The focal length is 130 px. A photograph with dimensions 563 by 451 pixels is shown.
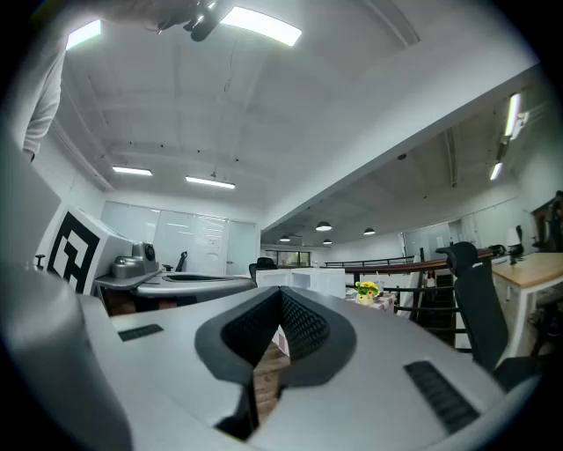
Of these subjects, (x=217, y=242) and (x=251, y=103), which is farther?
(x=217, y=242)

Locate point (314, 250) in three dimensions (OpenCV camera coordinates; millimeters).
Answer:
(1640, 1362, 6752)

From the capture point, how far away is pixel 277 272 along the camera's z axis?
1.13 metres

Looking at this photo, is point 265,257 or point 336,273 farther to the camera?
point 265,257

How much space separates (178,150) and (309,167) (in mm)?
3455

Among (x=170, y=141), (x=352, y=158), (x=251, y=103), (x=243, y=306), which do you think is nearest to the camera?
(x=243, y=306)

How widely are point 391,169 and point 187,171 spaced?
581.2 centimetres

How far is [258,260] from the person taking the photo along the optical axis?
2.11 meters

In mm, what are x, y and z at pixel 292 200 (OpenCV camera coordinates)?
(206, -528, 2862)

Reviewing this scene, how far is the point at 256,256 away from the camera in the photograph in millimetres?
4206

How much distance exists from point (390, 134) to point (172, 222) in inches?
199.99

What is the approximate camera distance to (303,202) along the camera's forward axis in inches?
97.73

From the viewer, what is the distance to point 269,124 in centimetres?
240.8

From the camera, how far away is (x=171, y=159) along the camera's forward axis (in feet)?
9.59

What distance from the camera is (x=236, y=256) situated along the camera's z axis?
12.912 ft

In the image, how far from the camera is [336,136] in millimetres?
1733

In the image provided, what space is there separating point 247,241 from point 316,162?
10.282 feet
